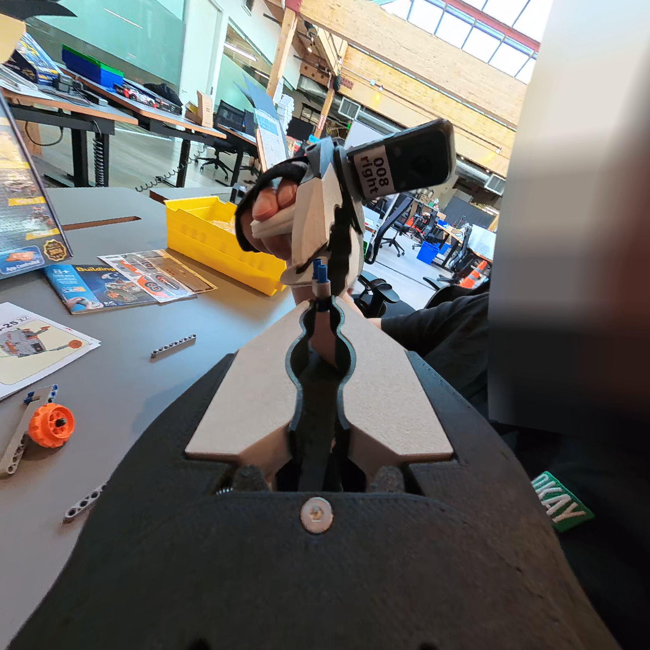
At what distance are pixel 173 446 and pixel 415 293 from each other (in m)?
4.073

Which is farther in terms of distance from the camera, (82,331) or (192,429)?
(82,331)

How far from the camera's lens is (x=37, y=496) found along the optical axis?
22.2 cm

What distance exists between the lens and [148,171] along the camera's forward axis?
10.941ft

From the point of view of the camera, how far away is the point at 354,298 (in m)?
1.177

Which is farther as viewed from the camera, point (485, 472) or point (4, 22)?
point (4, 22)

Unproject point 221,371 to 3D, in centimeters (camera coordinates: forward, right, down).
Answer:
(8.8, -3.3, 1.5)

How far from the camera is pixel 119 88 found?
202.5cm

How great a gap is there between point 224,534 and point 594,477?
26.3cm

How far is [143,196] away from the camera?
31.72 inches

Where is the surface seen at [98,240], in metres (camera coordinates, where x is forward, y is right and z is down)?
(0.539, -0.448, -0.167)

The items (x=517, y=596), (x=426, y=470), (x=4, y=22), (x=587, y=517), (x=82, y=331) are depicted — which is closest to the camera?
(x=517, y=596)

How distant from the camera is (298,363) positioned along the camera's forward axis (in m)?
0.102

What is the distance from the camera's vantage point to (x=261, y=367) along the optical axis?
0.089 m

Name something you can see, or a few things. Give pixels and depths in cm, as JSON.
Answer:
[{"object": "orange wheel", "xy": [51, 425], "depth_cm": 24.5}, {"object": "grey beam", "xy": [173, 347], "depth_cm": 39.9}, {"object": "grey table", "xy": [147, 380], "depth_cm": 34.3}, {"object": "yellow bin", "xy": [218, 242], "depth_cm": 59.0}, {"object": "instruction sheet", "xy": [31, 348], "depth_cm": 31.5}]

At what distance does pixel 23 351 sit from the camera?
1.011 feet

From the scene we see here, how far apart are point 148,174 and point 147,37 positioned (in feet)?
9.511

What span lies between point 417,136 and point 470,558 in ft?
0.813
